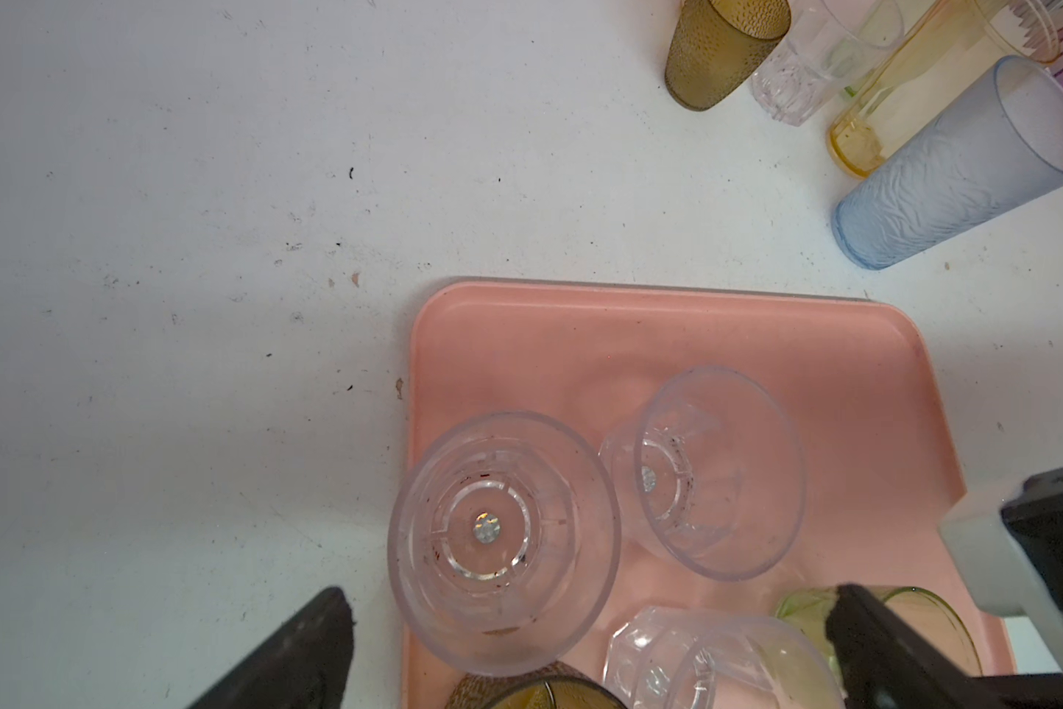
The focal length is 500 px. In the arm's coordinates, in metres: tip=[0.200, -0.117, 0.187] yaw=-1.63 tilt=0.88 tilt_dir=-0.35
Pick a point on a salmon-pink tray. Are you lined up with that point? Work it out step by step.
Salmon-pink tray: at (564, 352)
Spot straight below the gripper: (472, 574)
Error right in the picture: about 0.047 m
Error up in the picture: about 0.115 m
Picture right, in the arm's axes = (cos(yaw), sin(yaw)) = (cos(-1.63), sin(-1.63)) = (-0.059, -0.998)
Picture up, in the arm's axes = (-sin(yaw), cos(yaw)) = (0.998, -0.059)
Move = error right * picture right + error up * picture up = 0.047 * (-0.059, -0.998) + 0.115 * (0.998, -0.059) = (0.112, -0.054) m
Goal = tip + move = (0.200, -0.117) + (0.112, -0.054) = (0.312, -0.171) m
Length of the move = sqrt(0.112^2 + (-0.054)^2) = 0.124 m
Lined up (within 0.02 m)? 0.124 >= 0.02, so no
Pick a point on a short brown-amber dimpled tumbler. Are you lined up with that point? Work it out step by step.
Short brown-amber dimpled tumbler: at (716, 51)
Spot straight below the gripper: (472, 574)
Error right in the picture: about 0.135 m
Error up in the picture: about 0.310 m
Picture right, in the arm's axes = (cos(yaw), sin(yaw)) = (cos(-1.63), sin(-1.63)) = (-0.059, -0.998)
Picture up, in the arm's axes = (-sin(yaw), cos(yaw)) = (0.998, -0.059)
Move = error right * picture right + error up * picture up = 0.135 * (-0.059, -0.998) + 0.310 * (0.998, -0.059) = (0.301, -0.153) m
Goal = tip + move = (0.200, -0.117) + (0.301, -0.153) = (0.501, -0.270) m
Length of the move = sqrt(0.301^2 + (-0.153)^2) = 0.338 m
Lined up (within 0.02 m)? 0.338 >= 0.02, so no
